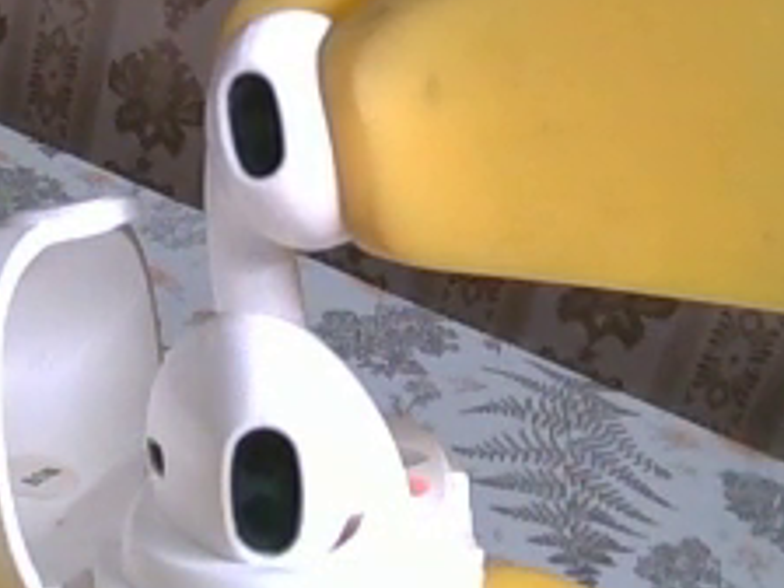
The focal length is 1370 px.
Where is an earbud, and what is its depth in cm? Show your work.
Pixel: (274, 463)
Edges: (148, 439), (393, 439)
Size in pixels = 393 - 148 = 245 px
Physical size ≈ 1.3 cm
Distance from the camera = focal length * physical size / size in pixels = 1370 * 1.3 / 245 = 7.3 cm
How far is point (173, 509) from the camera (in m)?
0.070
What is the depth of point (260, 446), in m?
0.068
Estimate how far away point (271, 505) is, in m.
0.068
